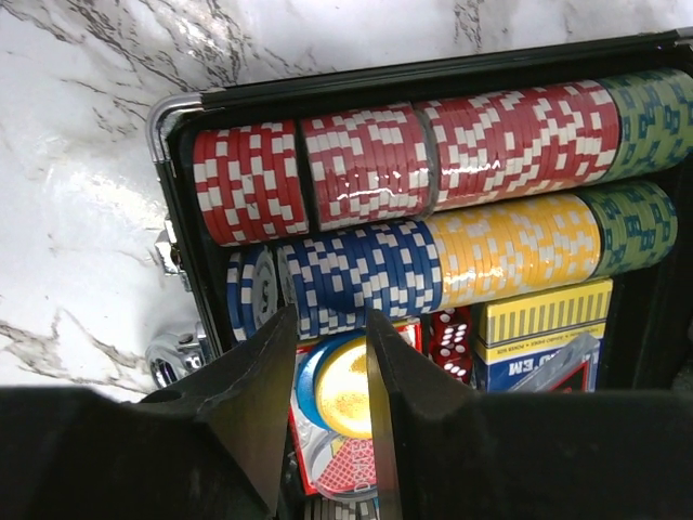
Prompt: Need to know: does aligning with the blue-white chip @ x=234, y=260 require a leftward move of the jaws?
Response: Yes.

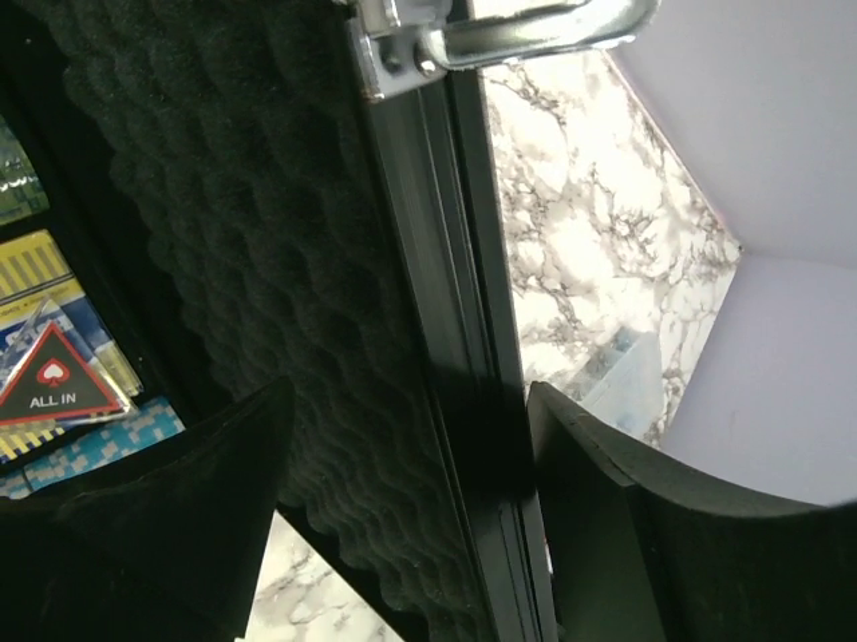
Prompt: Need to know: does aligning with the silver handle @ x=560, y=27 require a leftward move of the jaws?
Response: No.

